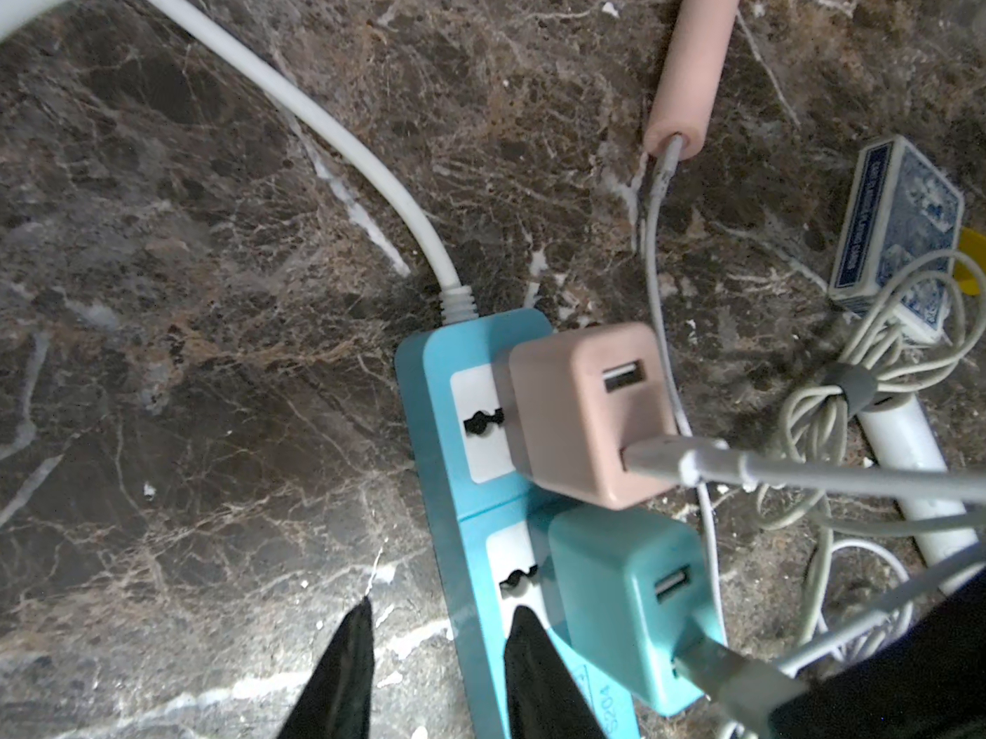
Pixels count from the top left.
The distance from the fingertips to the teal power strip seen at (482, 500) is 56 millimeters.
